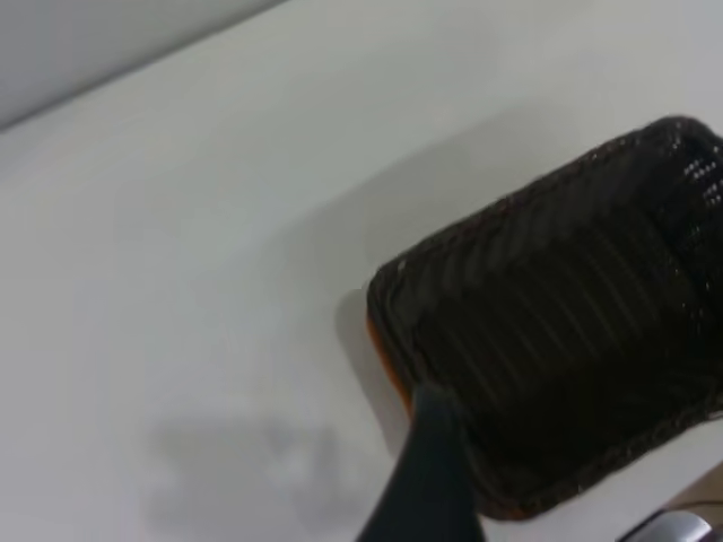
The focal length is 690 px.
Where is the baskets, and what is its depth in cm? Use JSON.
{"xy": [554, 338], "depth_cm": 57.0}
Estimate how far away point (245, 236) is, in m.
0.612
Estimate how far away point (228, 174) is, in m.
0.623
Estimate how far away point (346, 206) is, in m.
0.630
